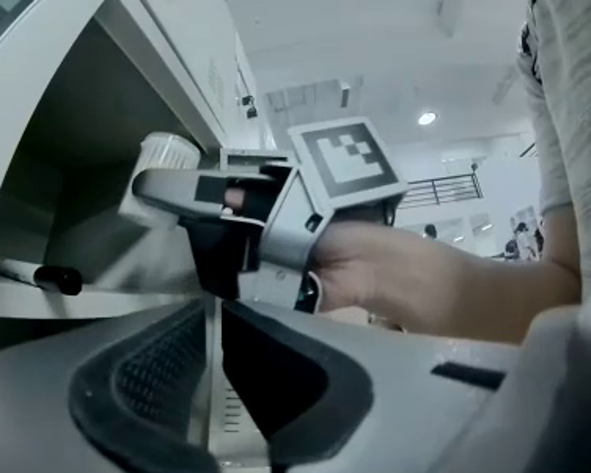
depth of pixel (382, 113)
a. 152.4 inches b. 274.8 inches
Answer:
a.
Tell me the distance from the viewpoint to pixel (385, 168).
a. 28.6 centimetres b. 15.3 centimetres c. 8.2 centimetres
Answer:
b.
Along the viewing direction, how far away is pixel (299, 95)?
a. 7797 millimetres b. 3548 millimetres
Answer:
b.
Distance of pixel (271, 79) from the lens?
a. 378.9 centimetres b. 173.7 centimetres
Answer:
b.
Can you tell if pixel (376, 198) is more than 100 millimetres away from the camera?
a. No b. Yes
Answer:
b.
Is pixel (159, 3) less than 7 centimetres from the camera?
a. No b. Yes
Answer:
a.
